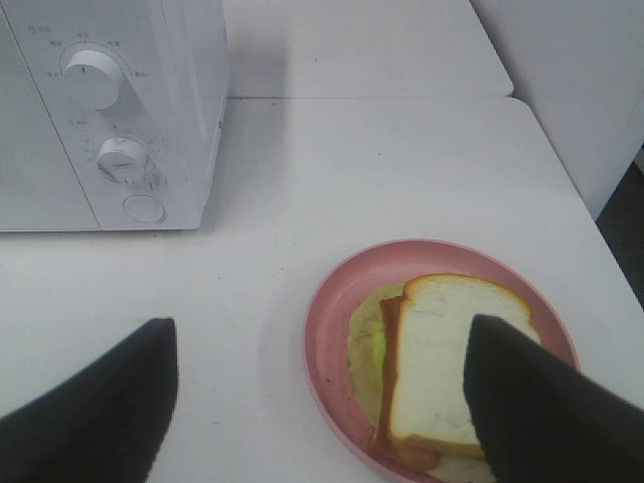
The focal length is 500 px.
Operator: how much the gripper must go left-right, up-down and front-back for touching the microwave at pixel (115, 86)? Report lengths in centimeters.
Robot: 13.6 centimetres to the left, 3.6 centimetres up, 25.9 centimetres forward.
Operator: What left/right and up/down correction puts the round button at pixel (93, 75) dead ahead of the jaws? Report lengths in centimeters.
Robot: 14.8 centimetres to the left, 4.3 centimetres up.
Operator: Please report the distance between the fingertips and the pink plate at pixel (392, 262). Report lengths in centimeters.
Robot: 34.3 centimetres.
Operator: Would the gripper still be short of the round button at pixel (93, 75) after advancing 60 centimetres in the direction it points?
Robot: No.
